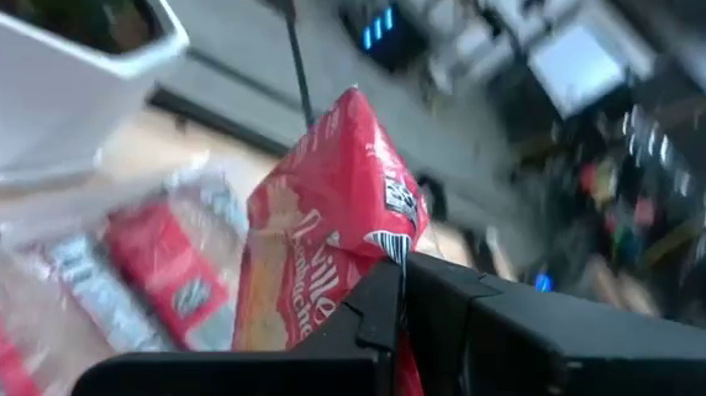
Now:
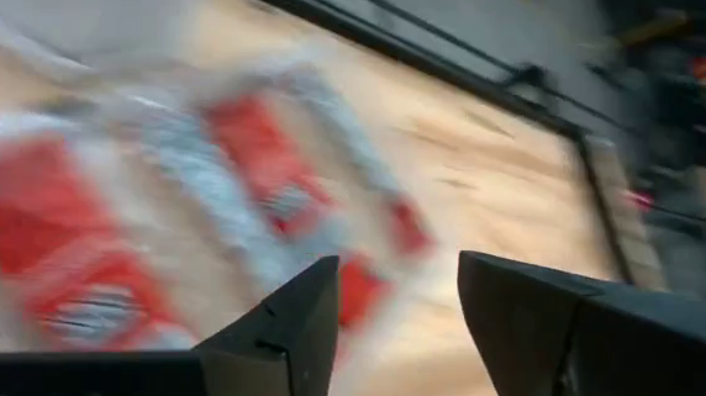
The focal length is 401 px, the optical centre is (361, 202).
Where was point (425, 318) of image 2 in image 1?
out of view
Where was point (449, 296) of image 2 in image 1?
hidden
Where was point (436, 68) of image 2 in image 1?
hidden
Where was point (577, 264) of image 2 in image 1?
hidden
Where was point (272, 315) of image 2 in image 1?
on the gripper
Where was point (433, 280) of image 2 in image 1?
hidden
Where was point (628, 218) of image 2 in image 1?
hidden
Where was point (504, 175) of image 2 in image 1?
hidden
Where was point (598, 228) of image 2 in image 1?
hidden
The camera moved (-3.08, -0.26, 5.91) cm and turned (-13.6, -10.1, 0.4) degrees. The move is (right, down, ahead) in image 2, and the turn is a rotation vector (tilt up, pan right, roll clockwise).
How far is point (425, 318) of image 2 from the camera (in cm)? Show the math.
Same point in image 1: out of view, so can't triangulate
Depth ≈ 34.4 cm
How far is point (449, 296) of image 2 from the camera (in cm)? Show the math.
Same point in image 1: hidden, so can't triangulate
Depth ≈ 37.6 cm
